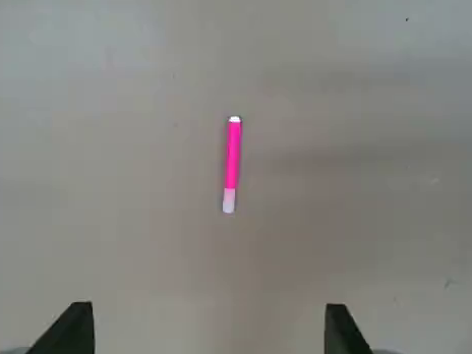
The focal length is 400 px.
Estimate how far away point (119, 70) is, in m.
0.500
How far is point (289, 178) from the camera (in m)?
0.549
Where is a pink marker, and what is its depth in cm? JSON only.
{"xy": [234, 135], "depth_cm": 52.2}
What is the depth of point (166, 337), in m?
0.625
